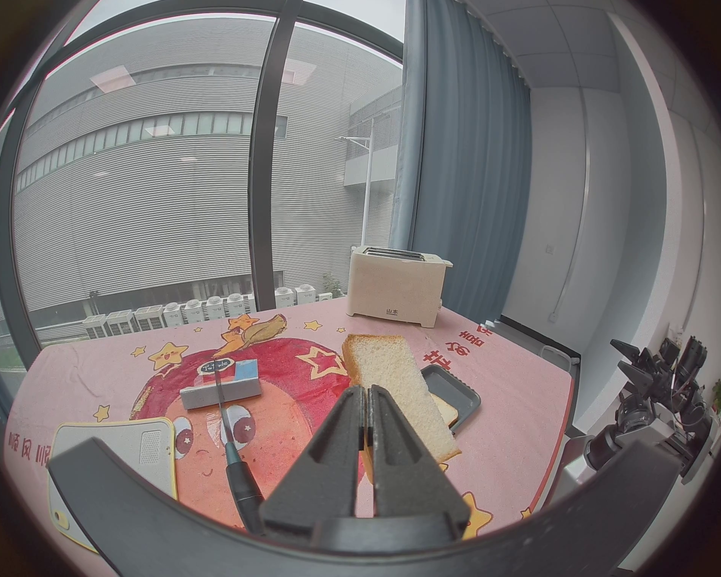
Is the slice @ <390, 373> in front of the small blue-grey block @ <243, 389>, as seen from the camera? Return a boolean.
True

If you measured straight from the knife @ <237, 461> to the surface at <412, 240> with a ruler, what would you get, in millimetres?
927 millimetres.

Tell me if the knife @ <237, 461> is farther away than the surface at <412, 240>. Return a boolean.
False

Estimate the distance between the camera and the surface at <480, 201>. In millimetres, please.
1100 millimetres.

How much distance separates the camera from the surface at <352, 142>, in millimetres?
736 millimetres.

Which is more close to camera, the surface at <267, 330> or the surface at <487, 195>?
The surface at <267, 330>.

